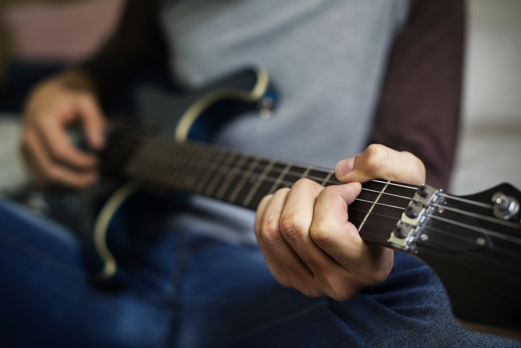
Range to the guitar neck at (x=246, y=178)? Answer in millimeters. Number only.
368
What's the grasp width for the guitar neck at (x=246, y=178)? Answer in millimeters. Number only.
45
